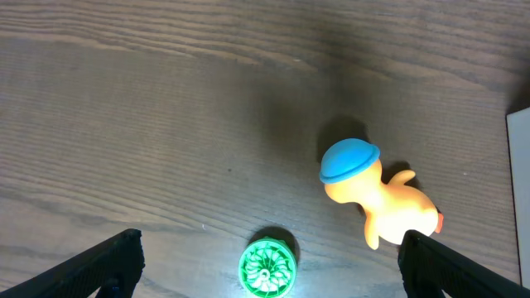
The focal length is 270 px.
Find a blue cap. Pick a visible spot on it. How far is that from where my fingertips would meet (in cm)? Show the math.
Where the fingertips would meet: pixel (264, 244), depth ~ 9.5 cm
Blue cap: pixel (350, 156), depth ~ 21.3 cm
Ahead = object depth - fingertip depth = 21.3 - 9.5 = 11.8 cm
Right of the fingertips ~ 6.7 cm
Down from the fingertips ~ -2.8 cm
Straight-line distance = sqrt(ahead**2 + right**2 + down**2) = sqrt(11.8**2 + 6.7**2 + (-2.8)**2) = 13.9 cm
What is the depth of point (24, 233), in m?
0.30
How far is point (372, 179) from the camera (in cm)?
21.3
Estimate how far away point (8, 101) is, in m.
0.32
